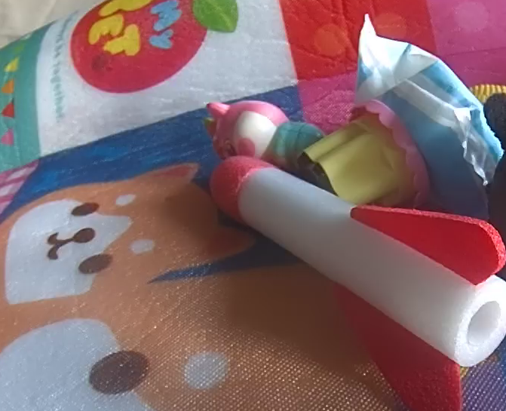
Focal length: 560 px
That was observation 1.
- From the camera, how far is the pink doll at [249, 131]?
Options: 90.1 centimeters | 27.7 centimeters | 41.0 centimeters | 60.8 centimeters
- 27.7 centimeters
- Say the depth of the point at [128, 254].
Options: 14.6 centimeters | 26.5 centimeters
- 26.5 centimeters
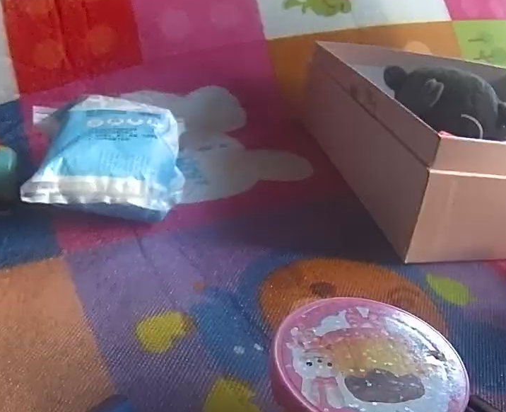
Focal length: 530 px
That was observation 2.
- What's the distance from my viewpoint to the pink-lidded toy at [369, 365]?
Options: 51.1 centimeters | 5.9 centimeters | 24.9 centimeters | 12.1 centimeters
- 12.1 centimeters
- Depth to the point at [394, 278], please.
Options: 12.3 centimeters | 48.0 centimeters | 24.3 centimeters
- 24.3 centimeters
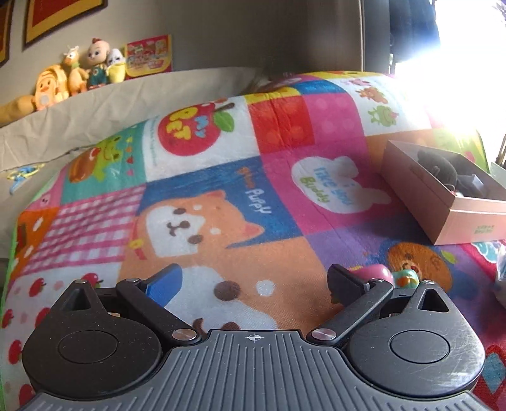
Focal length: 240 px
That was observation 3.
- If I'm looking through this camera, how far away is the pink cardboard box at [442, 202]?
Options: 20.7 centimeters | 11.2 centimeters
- 20.7 centimeters
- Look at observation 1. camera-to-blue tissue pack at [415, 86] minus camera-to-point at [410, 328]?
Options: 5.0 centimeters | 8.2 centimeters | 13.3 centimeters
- 8.2 centimeters
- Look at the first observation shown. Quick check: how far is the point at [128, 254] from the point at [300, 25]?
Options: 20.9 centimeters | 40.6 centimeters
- 20.9 centimeters
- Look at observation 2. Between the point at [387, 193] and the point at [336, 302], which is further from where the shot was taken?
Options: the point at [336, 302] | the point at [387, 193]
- the point at [387, 193]
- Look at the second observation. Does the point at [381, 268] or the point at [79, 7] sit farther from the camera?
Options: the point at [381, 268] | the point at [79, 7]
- the point at [79, 7]
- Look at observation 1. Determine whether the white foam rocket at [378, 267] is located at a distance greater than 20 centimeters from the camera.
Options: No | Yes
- No
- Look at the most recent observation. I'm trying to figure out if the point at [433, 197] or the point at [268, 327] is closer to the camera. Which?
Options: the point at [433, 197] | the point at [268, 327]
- the point at [268, 327]
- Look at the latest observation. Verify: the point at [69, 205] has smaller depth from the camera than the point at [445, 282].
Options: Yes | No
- No
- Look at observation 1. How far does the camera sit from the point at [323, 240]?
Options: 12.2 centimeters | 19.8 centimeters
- 19.8 centimeters
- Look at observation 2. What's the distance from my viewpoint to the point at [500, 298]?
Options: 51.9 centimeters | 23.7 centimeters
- 23.7 centimeters
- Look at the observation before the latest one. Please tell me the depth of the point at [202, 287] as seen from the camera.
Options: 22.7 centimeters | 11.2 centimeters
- 22.7 centimeters
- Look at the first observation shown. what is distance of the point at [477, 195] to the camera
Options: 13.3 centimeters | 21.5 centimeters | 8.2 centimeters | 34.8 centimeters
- 21.5 centimeters
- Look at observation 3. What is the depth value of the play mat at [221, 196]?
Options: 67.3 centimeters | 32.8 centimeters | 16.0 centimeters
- 32.8 centimeters
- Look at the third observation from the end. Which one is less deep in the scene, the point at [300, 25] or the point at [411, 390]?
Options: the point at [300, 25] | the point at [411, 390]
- the point at [411, 390]
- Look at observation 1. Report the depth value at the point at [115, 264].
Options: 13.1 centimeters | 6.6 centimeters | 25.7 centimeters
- 25.7 centimeters
